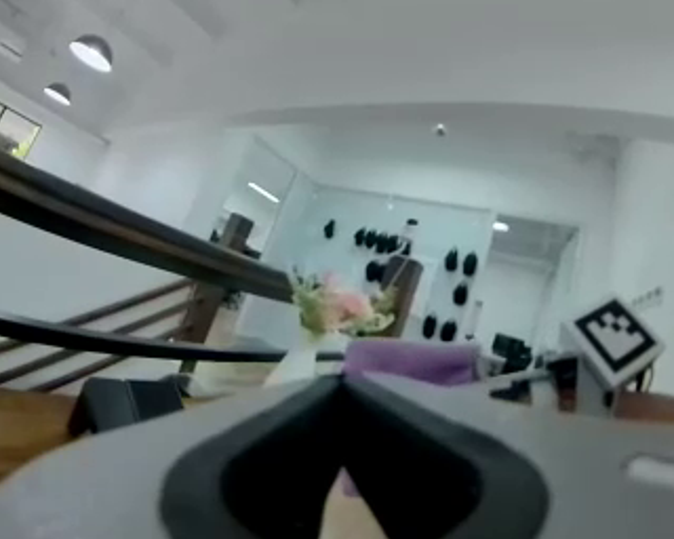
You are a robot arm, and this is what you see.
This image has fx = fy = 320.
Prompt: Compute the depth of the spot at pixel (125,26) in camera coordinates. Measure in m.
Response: about 3.22 m

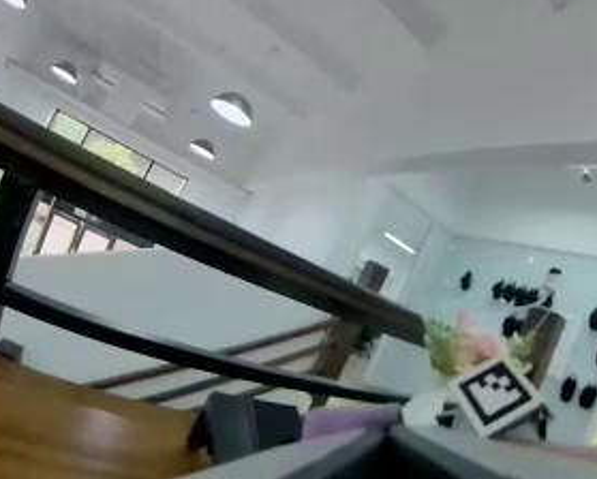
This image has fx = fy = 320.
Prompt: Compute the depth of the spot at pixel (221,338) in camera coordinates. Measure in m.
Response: about 2.05 m

